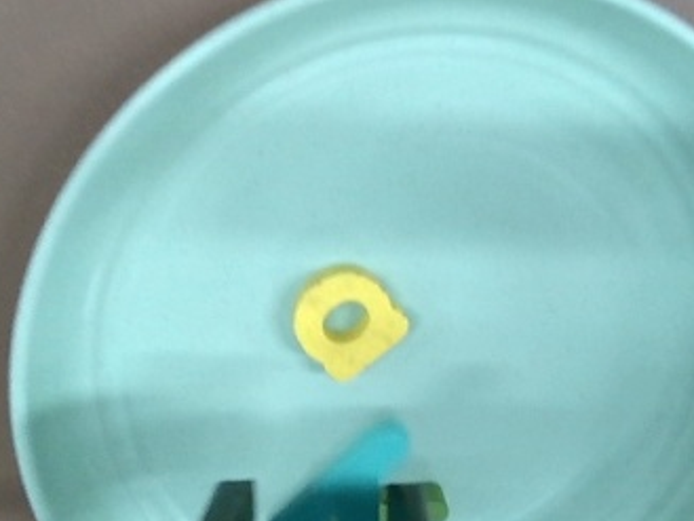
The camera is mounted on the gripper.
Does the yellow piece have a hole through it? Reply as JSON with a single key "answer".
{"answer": "yes"}
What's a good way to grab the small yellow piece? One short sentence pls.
Close the jaws gently on its outer sides, keeping clear of the plate surface.
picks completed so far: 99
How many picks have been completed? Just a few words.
99 picks
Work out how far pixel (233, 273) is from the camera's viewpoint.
about 7.7 inches
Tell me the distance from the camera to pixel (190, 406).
about 8.1 inches
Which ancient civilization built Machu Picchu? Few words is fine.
The Inca
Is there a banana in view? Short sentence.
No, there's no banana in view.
